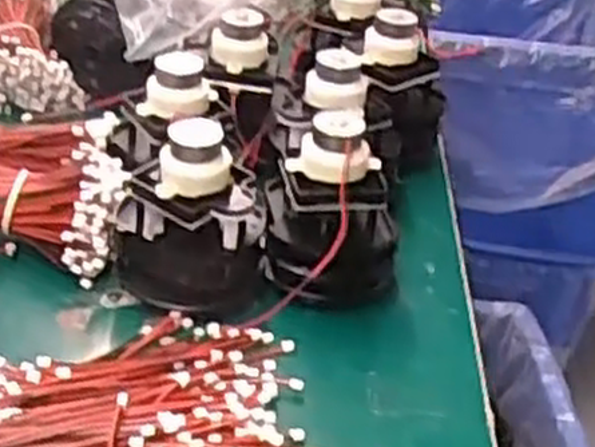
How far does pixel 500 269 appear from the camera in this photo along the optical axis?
1397mm

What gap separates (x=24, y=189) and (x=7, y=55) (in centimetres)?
14.5

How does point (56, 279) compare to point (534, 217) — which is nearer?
point (56, 279)

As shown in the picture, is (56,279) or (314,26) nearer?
(56,279)

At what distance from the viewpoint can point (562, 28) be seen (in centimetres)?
161.2

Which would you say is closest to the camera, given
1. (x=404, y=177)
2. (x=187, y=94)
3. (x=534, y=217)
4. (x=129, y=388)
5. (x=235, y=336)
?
(x=129, y=388)

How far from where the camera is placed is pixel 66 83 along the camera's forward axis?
0.636 m

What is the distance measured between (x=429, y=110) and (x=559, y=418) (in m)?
0.604

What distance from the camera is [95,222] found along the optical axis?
0.493 meters

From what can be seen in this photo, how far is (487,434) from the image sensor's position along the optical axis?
1.441 ft

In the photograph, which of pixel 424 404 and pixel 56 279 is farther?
pixel 56 279

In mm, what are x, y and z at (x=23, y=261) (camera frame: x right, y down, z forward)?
(-133, 18, 507)

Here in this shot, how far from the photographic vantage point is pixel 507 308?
128.9 centimetres

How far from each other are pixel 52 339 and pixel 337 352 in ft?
0.425

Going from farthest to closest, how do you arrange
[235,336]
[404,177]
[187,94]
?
[404,177] → [187,94] → [235,336]

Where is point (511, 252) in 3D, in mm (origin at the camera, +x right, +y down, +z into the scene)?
(274, 37, 1379)

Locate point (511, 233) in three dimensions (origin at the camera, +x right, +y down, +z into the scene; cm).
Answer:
(27.0, 1.3, 135.8)

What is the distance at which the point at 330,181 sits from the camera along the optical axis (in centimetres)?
48.7

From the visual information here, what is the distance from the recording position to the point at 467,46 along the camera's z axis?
1.248 m

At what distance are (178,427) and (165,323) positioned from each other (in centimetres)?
7.5

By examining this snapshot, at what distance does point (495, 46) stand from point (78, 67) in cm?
71.6

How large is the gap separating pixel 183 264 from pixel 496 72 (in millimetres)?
864

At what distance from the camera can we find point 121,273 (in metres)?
0.494
